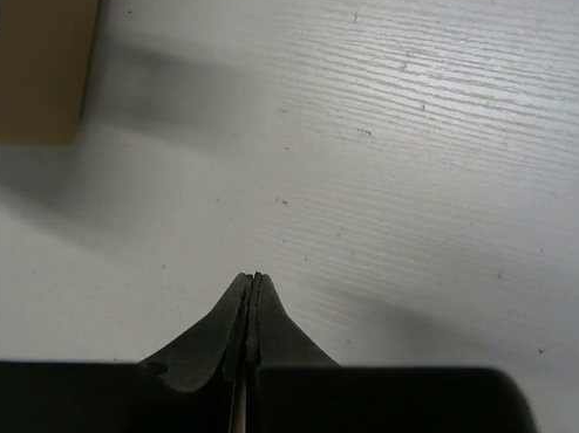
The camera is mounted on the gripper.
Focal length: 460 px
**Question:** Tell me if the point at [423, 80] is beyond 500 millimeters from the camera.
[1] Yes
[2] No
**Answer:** 2

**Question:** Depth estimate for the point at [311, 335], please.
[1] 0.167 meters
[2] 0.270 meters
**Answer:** 2

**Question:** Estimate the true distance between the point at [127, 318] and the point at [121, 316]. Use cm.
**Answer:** 0.5 centimeters.

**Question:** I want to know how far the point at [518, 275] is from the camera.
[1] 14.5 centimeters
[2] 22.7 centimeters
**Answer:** 2

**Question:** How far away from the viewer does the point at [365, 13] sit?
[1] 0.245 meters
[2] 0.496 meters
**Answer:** 1

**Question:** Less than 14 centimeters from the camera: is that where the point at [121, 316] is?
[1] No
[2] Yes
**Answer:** 1

